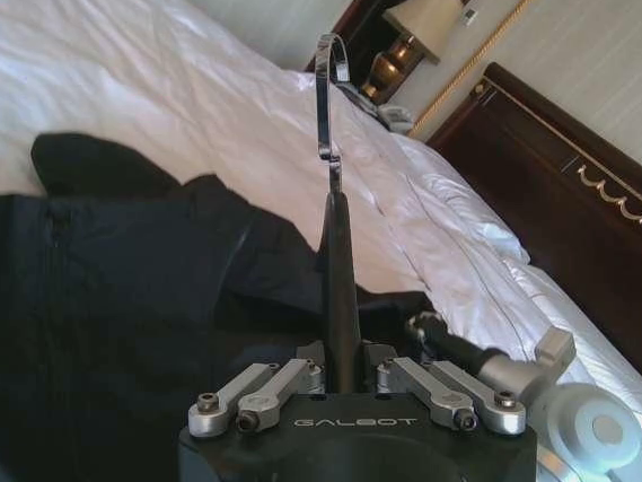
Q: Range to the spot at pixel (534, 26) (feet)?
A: 7.8
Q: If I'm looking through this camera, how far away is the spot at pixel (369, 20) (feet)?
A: 12.2
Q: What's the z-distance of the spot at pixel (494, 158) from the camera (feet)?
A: 7.5
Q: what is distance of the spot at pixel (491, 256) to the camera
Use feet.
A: 4.5
